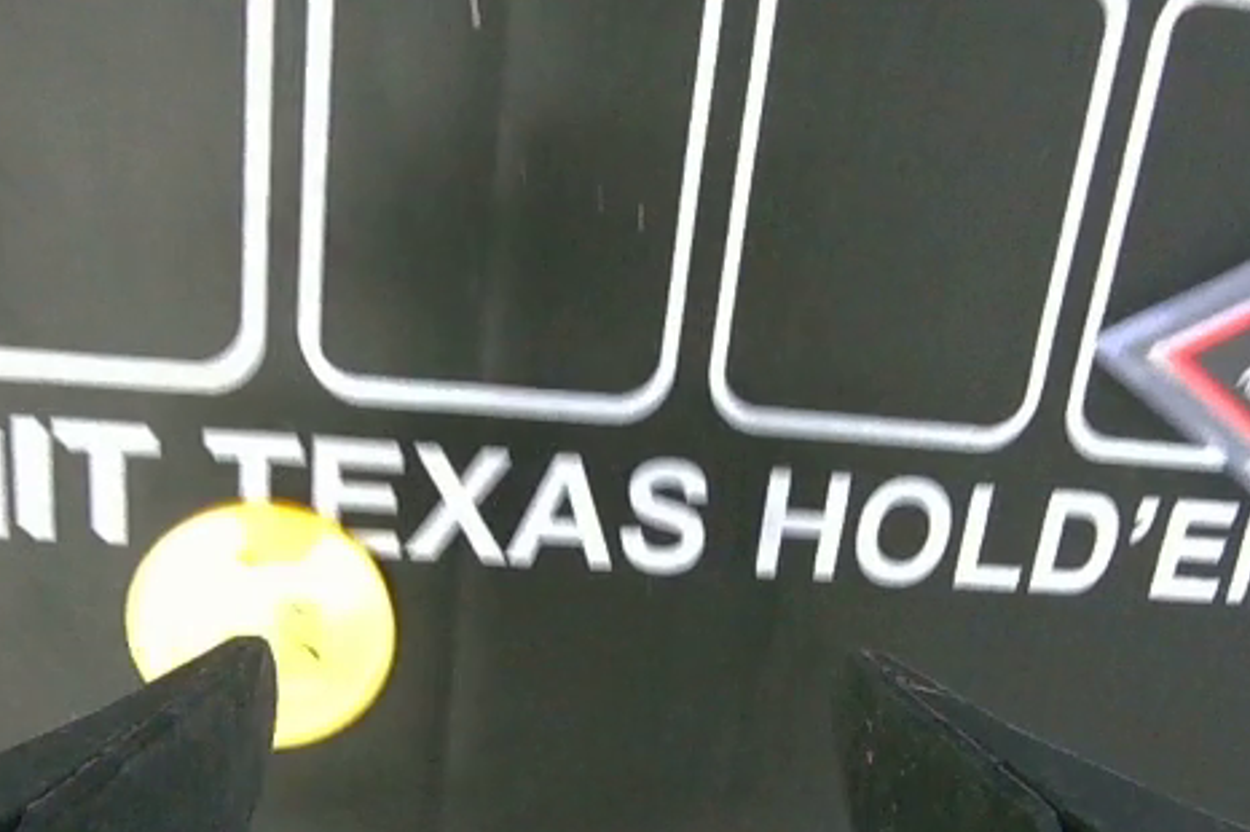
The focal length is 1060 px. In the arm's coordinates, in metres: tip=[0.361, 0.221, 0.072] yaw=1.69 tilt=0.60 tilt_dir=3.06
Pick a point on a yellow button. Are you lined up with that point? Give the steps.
Yellow button: pixel (277, 573)
Spot straight below the gripper: (513, 537)
Gap right in the picture ≈ -0.047 m
Gap up in the picture ≈ -0.004 m
Picture right, in the arm's axes = (cos(yaw), sin(yaw)) = (cos(1.69), sin(1.69)) = (-0.119, 0.993)
Picture up, in the arm's axes = (-sin(yaw), cos(yaw)) = (-0.993, -0.119)
Move = gap right * picture right + gap up * picture up = -0.047 * (-0.119, 0.993) + (-0.004) * (-0.993, -0.119) = (0.010, -0.046) m
Goal = tip + move = (0.361, 0.221) + (0.010, -0.046) = (0.371, 0.175) m
Distance to move = sqrt(0.010^2 + (-0.046)^2) = 0.047 m
Lined up (within 0.02 m)? 0.047 >= 0.02, so no
